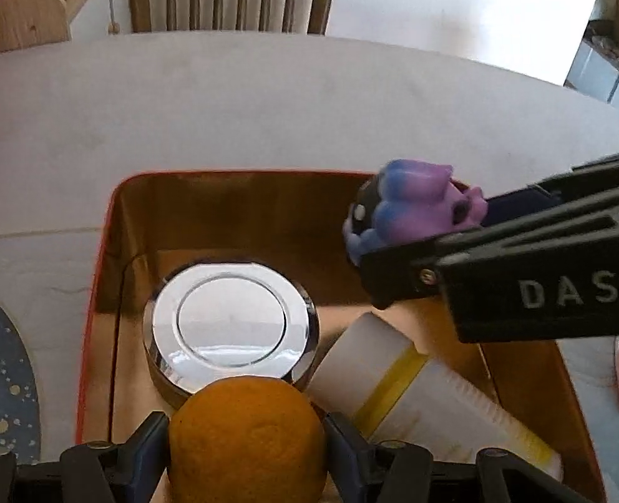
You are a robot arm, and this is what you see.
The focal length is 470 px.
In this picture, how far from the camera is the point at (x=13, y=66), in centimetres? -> 39.8 centimetres
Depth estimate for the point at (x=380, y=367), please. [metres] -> 0.167 metres
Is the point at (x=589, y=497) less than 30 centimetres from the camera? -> yes
